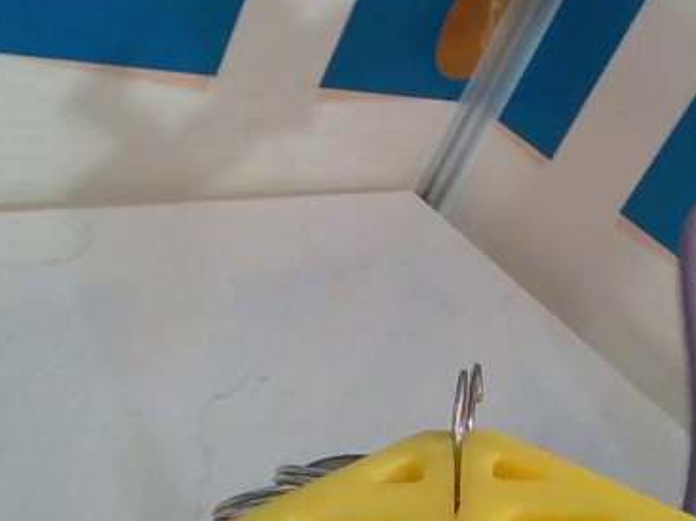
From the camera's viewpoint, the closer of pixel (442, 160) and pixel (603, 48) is pixel (603, 48).
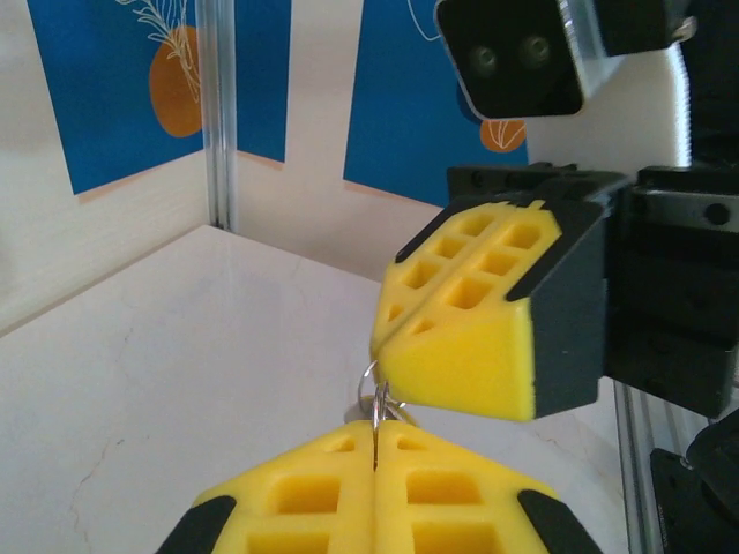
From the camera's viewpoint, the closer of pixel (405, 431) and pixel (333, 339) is pixel (405, 431).
